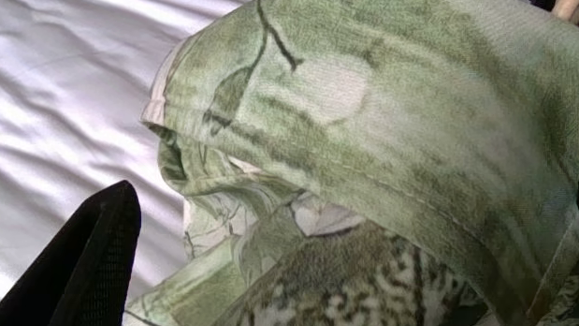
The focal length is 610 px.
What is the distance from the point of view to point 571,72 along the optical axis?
0.10m

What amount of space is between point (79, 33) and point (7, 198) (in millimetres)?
167

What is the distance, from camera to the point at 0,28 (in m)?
0.48

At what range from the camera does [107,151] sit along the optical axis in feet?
1.41

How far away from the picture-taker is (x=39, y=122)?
0.44m

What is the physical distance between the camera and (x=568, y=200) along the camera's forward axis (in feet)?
0.34

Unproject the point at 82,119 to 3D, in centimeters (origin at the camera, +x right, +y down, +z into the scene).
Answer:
(-14.9, -3.1, 44.4)

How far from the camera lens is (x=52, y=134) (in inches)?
17.05

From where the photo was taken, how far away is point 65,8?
0.52 meters

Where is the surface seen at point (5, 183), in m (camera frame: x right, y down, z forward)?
(-0.187, 0.014, 0.401)

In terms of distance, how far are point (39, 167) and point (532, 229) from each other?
15.00 inches

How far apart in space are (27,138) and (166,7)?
183mm

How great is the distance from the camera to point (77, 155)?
42.6cm

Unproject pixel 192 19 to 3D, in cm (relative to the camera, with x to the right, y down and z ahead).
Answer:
(-8.5, -12.3, 54.1)

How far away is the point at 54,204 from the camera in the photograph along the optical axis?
1.308ft

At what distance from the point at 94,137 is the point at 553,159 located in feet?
1.25
